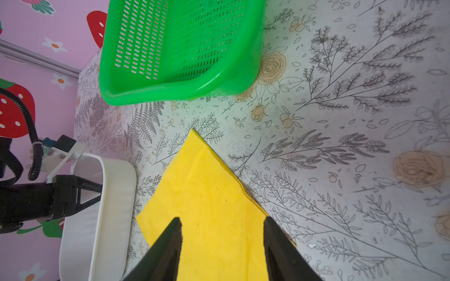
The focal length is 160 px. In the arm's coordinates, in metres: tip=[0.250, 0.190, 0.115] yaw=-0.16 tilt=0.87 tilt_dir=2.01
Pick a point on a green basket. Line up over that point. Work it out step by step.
Green basket: pixel (181, 49)
Going straight down, the gripper lands at: (271, 200)
Gap right in the picture: about -0.143 m
Gap up in the picture: about 0.239 m
Picture right, in the arm's axes = (cos(yaw), sin(yaw)) = (cos(-0.16), sin(-0.16)) = (0.987, -0.159)
Picture up, in the arm's axes = (-sin(yaw), cos(yaw)) = (0.159, 0.987)
Move = gap right * picture right + gap up * picture up = -0.143 * (0.987, -0.159) + 0.239 * (0.159, 0.987) = (-0.103, 0.259) m
Target = tip + move = (0.250, 0.190) + (-0.103, 0.259) = (0.147, 0.449) m
Distance to move = sqrt((-0.103)^2 + 0.259^2) = 0.279 m
Lined up before the move (within 0.02 m)? 0.279 >= 0.02, so no
